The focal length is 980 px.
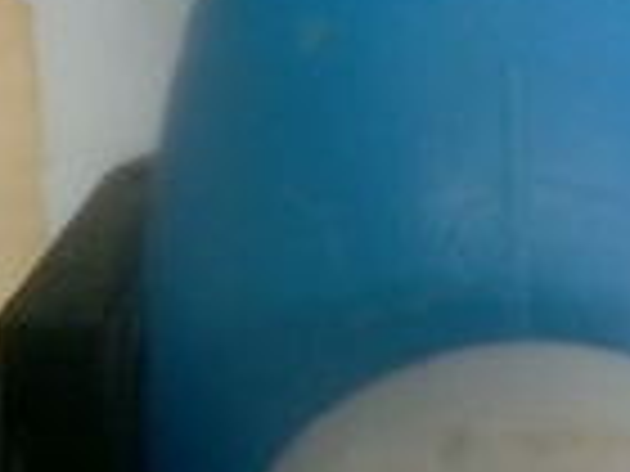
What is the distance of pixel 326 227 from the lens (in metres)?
0.070

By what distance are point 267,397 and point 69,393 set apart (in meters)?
0.016

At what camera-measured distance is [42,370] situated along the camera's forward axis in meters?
0.076

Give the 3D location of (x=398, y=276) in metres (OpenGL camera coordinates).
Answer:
(0.006, -0.003, -0.068)

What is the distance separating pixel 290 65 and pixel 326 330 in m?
0.020

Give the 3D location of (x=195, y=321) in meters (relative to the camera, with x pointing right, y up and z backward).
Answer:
(-0.009, -0.006, -0.075)

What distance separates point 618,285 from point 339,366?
0.066 feet

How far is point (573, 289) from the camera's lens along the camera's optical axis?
0.217 ft

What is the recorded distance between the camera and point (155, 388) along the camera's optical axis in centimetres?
7.9

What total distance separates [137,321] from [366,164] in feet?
0.078

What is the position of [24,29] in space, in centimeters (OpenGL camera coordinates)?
(-11.6, 8.3, -39.3)

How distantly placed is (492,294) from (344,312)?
0.034ft

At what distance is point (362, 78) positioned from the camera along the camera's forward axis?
7.1cm

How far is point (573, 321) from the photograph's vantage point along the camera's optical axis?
0.066 metres

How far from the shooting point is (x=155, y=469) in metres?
0.080

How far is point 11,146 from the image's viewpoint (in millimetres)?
410

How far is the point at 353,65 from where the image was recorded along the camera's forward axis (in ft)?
0.235

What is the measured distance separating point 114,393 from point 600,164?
0.132 feet
